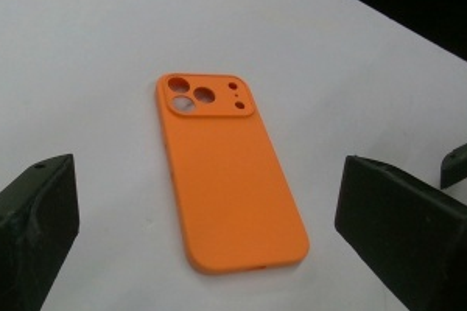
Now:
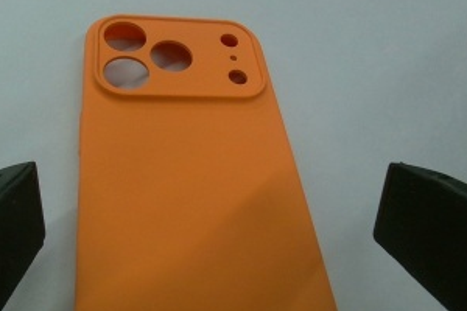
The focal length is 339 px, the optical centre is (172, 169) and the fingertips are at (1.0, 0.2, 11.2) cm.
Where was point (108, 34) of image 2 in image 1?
[169, 84]
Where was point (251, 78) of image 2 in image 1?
[246, 105]
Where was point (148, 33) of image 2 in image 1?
[190, 83]
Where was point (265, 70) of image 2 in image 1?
[253, 101]
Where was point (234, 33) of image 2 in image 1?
[235, 82]
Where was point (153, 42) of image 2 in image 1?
[194, 88]
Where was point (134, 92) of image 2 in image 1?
[188, 113]
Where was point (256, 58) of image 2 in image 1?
[247, 95]
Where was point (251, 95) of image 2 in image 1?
[247, 114]
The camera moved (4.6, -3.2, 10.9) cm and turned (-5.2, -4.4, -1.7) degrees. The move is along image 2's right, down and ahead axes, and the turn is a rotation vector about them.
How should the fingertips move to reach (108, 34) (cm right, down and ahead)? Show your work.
In image 1: (169, 84)
Lens distortion: small
Corrected for the turn = (169, 84) rotated by (5.2, 4.4, 1.7) degrees = (198, 51)
Shift in x = 198 - 108 = 90 px
Pixels from centre = 198 - 172 = 26 px
Depth = (focal length * move right - pixels from centre * move ahead) / shift = (339 * 4.6 - 26 * 10.9) / 90 = (1559.4 - 283.4) / 90 = 1276 / 90 = 14.2 cm
Right of the camera = (x - centre x) * depth / focal length = (108 - 172) * 14.2 / 339 = -2.7 cm
Down from the camera = (y - centre y) * depth / focal length = (34 - 169) * 14.2 / 339 = -5.7 cm
Offset = (right, down, depth) - fingertips = (-2.7, -5.7, 14.2) - (1.0, 0.2, 11.2) = (-3.7, -5.9, 3.0) cm
Would closing now pinch that exact spot? no
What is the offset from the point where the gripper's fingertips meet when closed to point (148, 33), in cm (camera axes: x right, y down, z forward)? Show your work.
In image 1: (190, 83)
Lens distortion: small
Corrected for the turn = (190, 83) rotated by (5.2, 4.4, 1.7) degrees = (220, 50)
Shift in x = 220 - 148 = 72 px
Pixels from centre = 220 - 172 = 48 px
Depth = (focal length * move right - pixels from centre * move ahead) / shift = (339 * 4.6 - 48 * 10.9) / 72 = (1559.4 - 523.2) / 72 = 1036.2 / 72 = 14.4 cm
Right of the camera = (x - centre x) * depth / focal length = (148 - 172) * 14.4 / 339 = -1.0 cm
Down from the camera = (y - centre y) * depth / focal length = (33 - 169) * 14.4 / 339 = -5.8 cm
Offset = (right, down, depth) - fingertips = (-1.0, -5.8, 14.4) - (1.0, 0.2, 11.2) = (-2.0, -6.0, 3.2) cm
Would closing now pinch that exact spot? no
